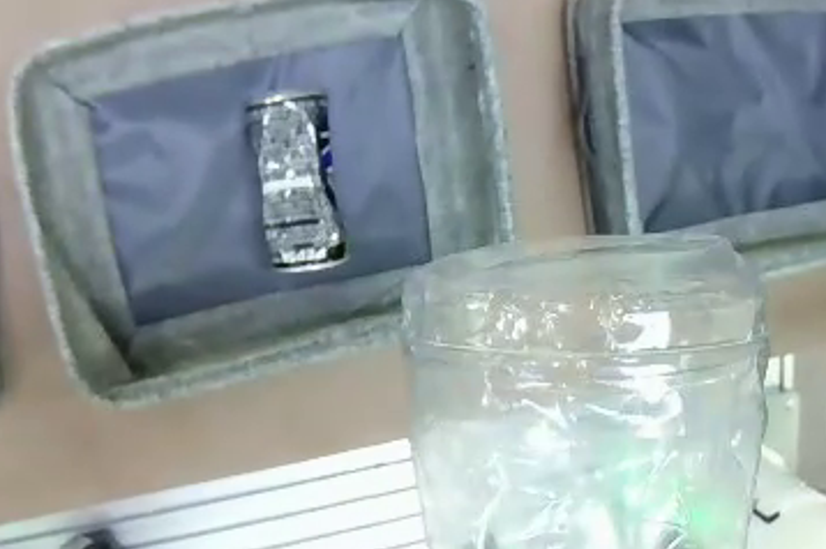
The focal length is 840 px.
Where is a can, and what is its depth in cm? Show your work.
Position in the image: (287, 123)
Opposite edges: (262, 185), (331, 176)
Span in the image = sqrt((331 - 262)^2 + (185 - 176)^2) = 70 px
Real span: about 4.3 cm
Depth = focal length * real span / span in the image = 840 * 4.3 / 70 = 51.6 cm
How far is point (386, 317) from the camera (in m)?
0.534
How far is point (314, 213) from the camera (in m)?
0.498
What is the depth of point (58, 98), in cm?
44.8
